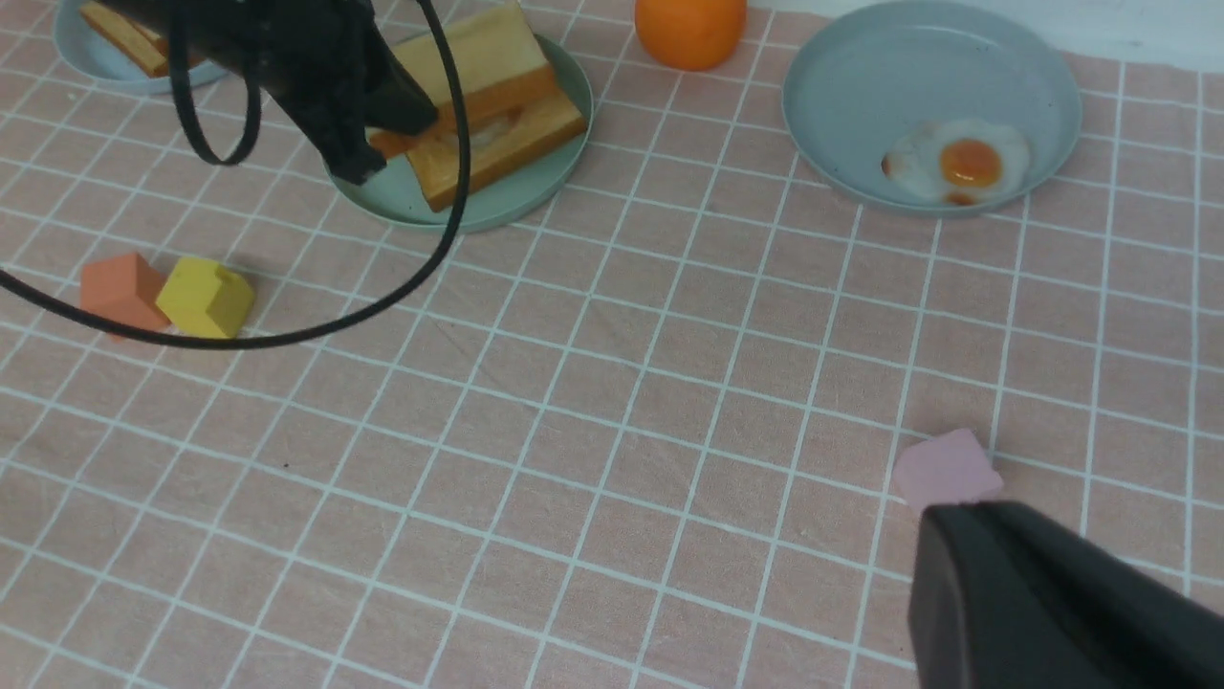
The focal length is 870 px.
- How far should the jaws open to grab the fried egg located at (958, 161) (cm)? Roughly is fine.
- 9 centimeters.
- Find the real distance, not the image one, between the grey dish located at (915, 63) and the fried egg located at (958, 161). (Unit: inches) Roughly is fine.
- 4 inches.
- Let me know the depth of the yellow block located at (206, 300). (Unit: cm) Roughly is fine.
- 51 centimeters.
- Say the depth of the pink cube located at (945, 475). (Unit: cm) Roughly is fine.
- 41 centimeters.
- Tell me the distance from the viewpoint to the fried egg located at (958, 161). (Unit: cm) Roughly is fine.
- 54 centimeters.
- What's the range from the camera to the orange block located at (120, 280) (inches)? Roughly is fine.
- 21 inches.
